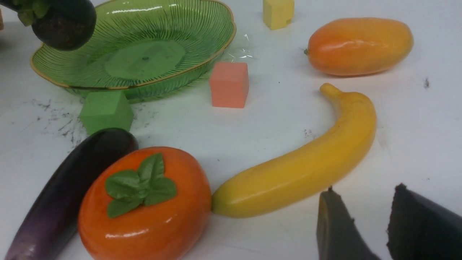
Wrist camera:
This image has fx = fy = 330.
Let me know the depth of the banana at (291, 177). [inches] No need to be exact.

10 inches

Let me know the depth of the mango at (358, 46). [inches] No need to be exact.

14 inches

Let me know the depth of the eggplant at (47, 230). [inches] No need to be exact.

9 inches

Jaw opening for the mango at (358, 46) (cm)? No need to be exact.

6 centimeters

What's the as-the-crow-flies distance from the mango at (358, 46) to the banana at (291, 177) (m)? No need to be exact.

0.18 meters

